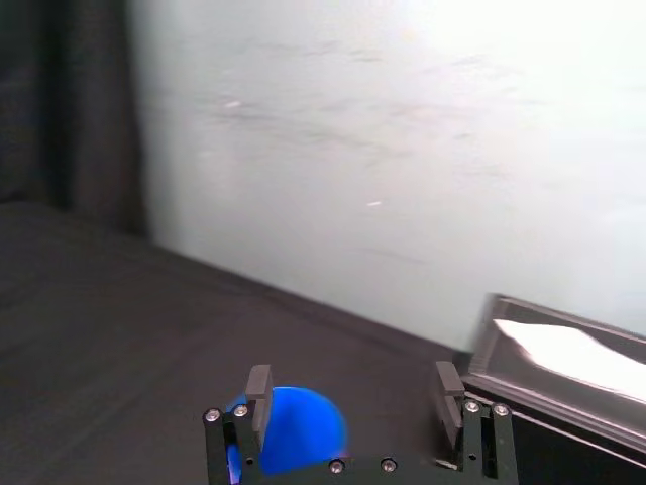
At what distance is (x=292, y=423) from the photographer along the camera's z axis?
23.0 cm

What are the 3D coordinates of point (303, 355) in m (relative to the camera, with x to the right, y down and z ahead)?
(-0.024, 0.111, 0.414)

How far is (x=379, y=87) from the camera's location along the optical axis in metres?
0.627

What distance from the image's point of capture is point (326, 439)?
0.218 metres

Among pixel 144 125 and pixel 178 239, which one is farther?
pixel 178 239

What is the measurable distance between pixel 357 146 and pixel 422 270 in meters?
0.245

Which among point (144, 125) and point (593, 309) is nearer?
point (593, 309)

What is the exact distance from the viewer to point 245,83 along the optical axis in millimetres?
746

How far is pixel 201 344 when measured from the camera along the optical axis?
421 millimetres

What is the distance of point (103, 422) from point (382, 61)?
0.585 meters

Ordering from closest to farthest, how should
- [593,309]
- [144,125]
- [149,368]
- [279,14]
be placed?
[149,368], [593,309], [279,14], [144,125]

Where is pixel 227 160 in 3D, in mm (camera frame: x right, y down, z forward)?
(-209, -187, 837)

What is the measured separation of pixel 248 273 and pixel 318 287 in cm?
19.0

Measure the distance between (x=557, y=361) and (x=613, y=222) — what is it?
1.185 feet

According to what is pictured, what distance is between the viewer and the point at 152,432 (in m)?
0.323

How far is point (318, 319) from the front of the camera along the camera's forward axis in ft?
1.531

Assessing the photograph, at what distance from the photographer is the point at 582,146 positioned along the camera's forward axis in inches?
20.53

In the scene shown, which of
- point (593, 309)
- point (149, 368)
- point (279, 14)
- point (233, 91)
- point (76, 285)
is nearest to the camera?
point (149, 368)

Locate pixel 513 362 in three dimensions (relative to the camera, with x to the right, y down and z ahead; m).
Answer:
(0.132, 0.080, 0.280)

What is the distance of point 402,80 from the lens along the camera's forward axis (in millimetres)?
606

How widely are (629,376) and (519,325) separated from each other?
0.073m

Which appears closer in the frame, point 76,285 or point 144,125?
point 76,285

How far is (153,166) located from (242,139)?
0.296 m
